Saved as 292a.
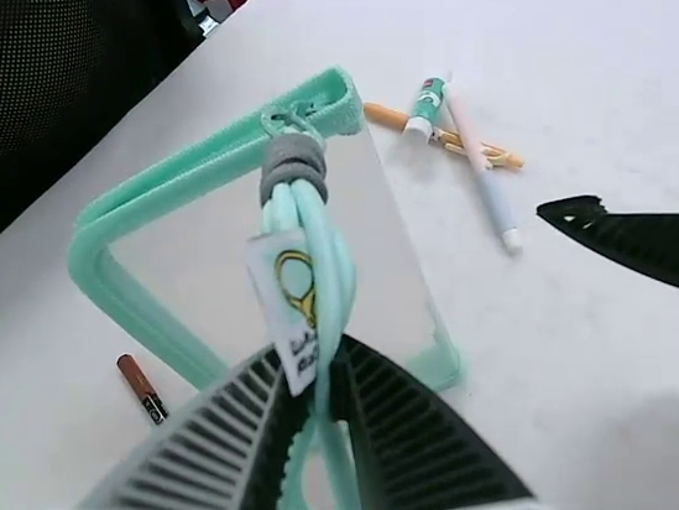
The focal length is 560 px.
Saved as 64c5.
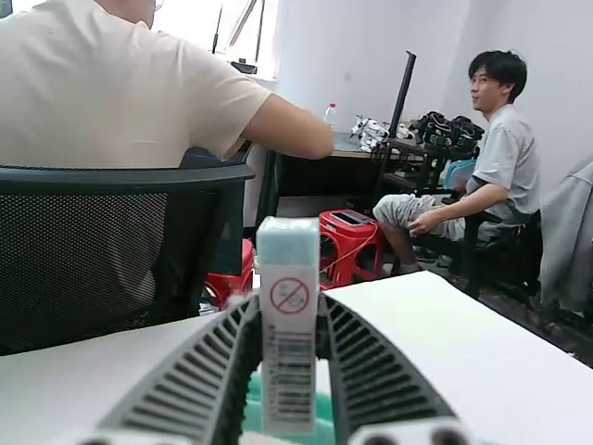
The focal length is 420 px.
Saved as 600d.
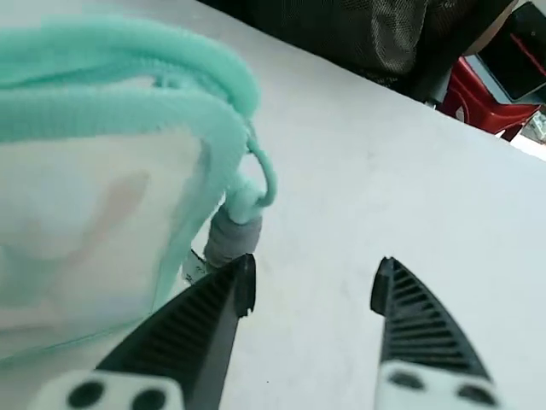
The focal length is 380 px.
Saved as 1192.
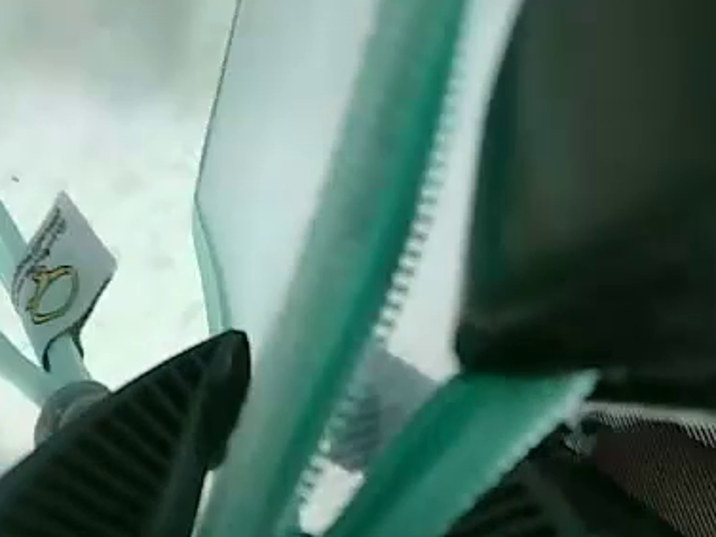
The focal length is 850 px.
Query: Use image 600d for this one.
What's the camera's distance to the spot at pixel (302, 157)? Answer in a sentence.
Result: The camera sees the spot at pixel (302, 157) at a depth of 36.0 centimeters.
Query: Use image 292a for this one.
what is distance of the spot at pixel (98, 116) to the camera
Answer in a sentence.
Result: The camera depth at the spot at pixel (98, 116) is 56.3 centimeters.
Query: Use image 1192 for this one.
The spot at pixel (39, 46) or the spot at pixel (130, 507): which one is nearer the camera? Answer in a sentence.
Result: Depth-wise, of the spot at pixel (39, 46) and the spot at pixel (130, 507), the nearer is the spot at pixel (130, 507).
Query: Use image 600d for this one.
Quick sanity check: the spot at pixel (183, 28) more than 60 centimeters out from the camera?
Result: nope
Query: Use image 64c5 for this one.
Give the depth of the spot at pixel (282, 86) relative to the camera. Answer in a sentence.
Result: From where the picture was taken, the spot at pixel (282, 86) is about 272.9 centimeters away.
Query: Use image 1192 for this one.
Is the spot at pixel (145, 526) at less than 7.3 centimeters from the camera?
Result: nope
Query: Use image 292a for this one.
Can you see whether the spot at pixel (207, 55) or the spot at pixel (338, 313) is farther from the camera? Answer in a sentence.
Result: Out of the spot at pixel (207, 55) and the spot at pixel (338, 313), the one further from the camera is the spot at pixel (207, 55).
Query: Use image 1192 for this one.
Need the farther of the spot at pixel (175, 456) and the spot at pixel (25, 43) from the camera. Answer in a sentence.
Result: Measured from the camera, the farther of the spot at pixel (175, 456) and the spot at pixel (25, 43) is the spot at pixel (25, 43).
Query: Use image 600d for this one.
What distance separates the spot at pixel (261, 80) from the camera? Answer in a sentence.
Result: From the lens, the spot at pixel (261, 80) is about 40.2 centimeters away.
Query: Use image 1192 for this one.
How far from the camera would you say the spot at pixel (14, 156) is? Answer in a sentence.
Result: The spot at pixel (14, 156) appears at a camera distance of 24.3 centimeters.
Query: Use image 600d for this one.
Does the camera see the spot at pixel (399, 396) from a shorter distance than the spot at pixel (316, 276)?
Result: yep
